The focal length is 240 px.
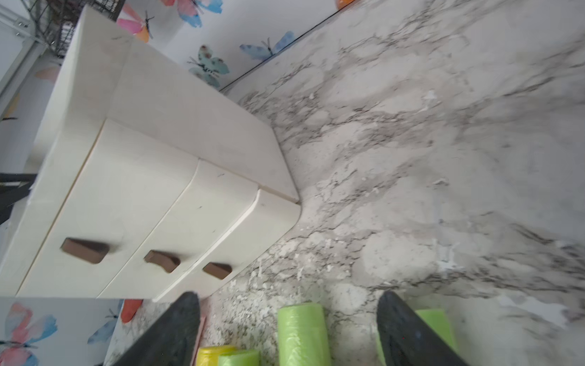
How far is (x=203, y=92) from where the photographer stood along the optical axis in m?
0.31

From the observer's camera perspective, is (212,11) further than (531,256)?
Yes

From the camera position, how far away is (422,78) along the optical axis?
27.2 centimetres

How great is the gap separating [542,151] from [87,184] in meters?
0.36

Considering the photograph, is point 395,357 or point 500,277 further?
point 500,277

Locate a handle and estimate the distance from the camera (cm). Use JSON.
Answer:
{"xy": [86, 249], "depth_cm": 22.1}

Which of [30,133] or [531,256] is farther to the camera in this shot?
[30,133]

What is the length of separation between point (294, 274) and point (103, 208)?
21.6cm

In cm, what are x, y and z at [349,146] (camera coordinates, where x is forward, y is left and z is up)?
(30.9, -7.3, 4.4)

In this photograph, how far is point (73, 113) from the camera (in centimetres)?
15.3

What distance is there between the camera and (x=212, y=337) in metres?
0.37

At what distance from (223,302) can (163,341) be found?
340mm

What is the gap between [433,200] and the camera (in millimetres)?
230

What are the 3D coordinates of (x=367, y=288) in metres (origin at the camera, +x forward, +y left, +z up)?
(0.245, -0.074, -0.098)

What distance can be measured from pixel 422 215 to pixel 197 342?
370 millimetres

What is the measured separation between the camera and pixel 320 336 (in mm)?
234

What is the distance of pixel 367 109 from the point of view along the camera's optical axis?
1.013 ft

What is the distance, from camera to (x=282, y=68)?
47.4 centimetres
